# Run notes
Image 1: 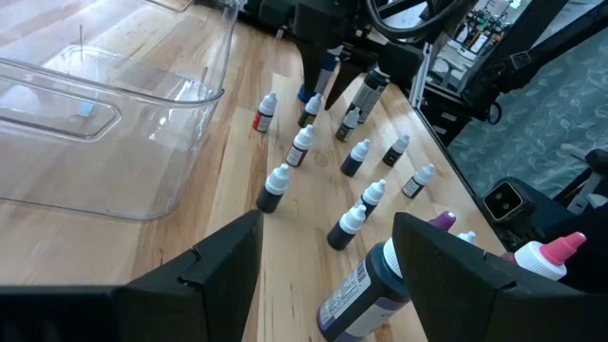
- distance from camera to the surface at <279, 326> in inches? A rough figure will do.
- 8 in
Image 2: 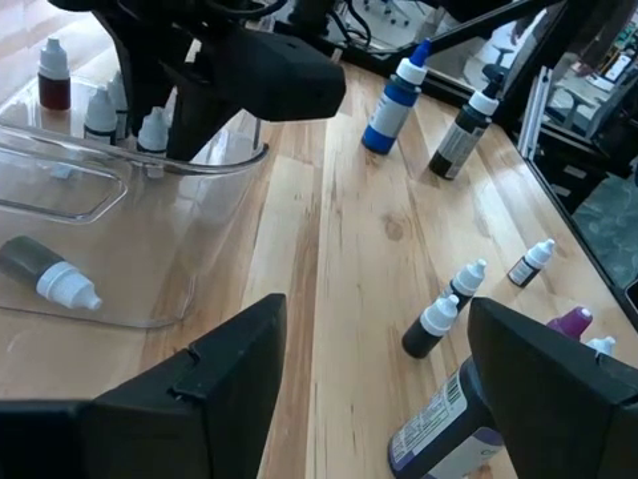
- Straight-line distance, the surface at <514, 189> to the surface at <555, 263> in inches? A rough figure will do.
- 5 in
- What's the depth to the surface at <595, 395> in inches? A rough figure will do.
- 2 in
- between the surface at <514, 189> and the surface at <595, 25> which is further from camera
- the surface at <595, 25>
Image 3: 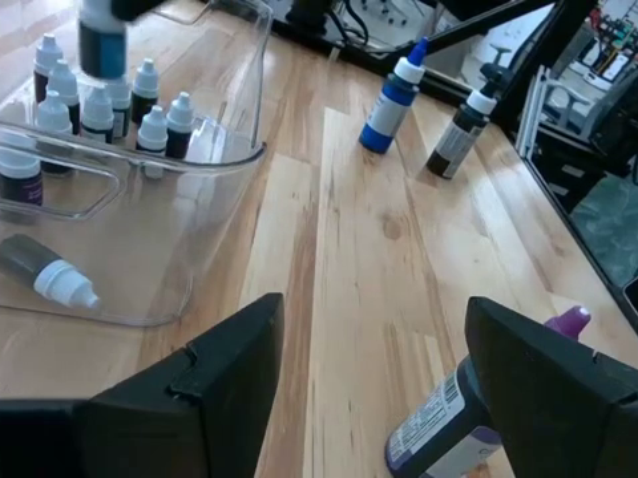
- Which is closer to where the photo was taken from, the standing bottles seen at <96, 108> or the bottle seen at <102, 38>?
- the bottle
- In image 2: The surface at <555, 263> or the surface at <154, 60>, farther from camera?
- the surface at <555, 263>
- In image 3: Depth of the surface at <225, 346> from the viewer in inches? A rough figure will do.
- 3 in
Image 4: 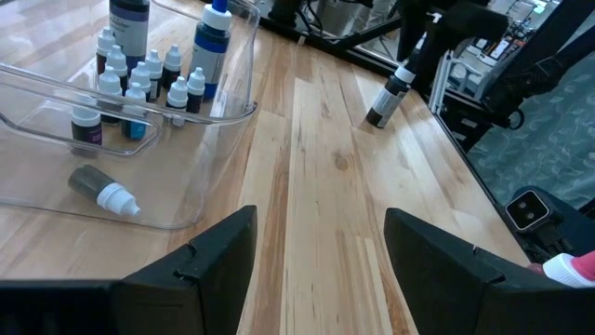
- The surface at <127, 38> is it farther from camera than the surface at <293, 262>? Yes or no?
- yes
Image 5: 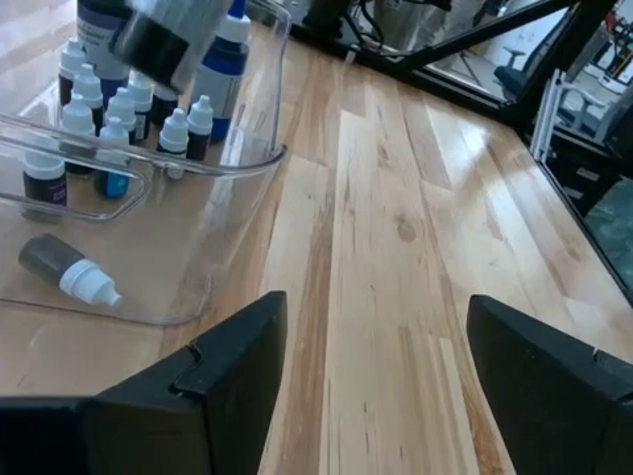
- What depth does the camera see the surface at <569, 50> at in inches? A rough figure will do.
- 27 in
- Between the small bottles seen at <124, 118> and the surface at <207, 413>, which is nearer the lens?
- the surface at <207, 413>
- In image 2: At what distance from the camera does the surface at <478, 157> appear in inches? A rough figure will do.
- 22 in
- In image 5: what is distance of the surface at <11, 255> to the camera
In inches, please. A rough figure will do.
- 9 in
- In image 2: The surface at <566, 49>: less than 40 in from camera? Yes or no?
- yes
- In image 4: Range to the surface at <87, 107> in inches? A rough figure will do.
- 6 in
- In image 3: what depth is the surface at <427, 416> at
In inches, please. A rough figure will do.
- 7 in
